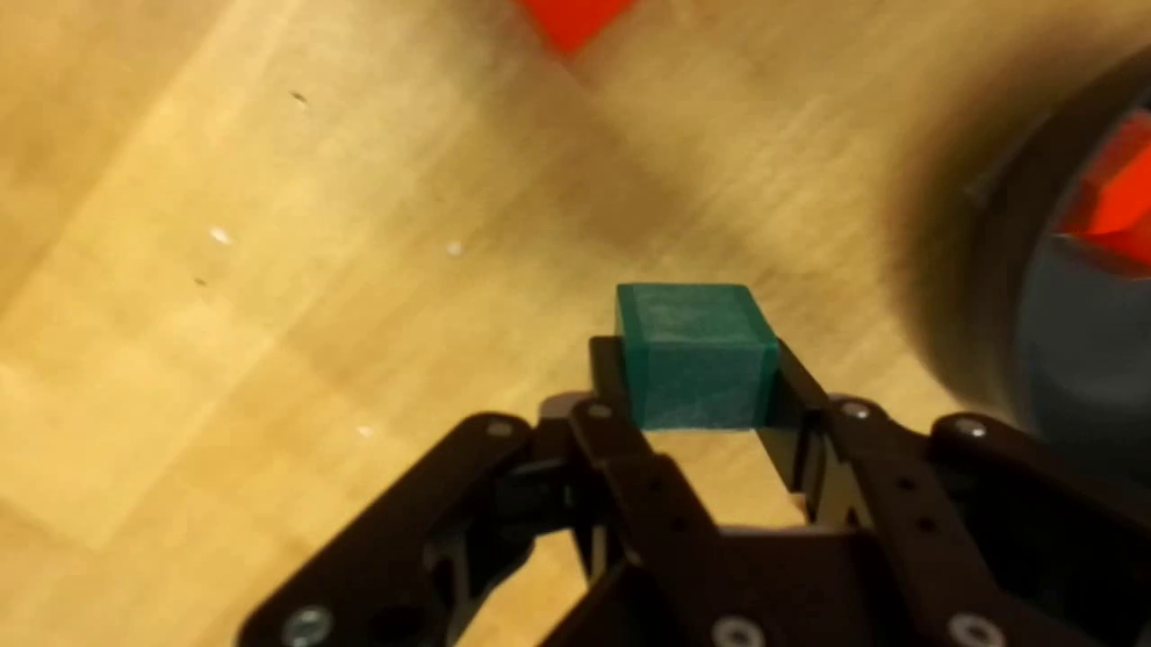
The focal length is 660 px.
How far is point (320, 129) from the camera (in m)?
0.223
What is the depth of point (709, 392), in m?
0.153
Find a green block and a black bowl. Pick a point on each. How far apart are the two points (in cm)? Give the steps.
Green block: at (691, 314), depth ~ 16.1 cm
Black bowl: at (1084, 341), depth ~ 25.9 cm
Gap in the image plane ~ 17.1 cm
Depth gap = 25.9 - 16.1 = 9.8 cm
Straight-line distance = sqrt(gap in the image plane**2 + depth gap**2) = sqrt(17.1**2 + 9.8**2) = 19.7 cm
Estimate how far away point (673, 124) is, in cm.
22.9
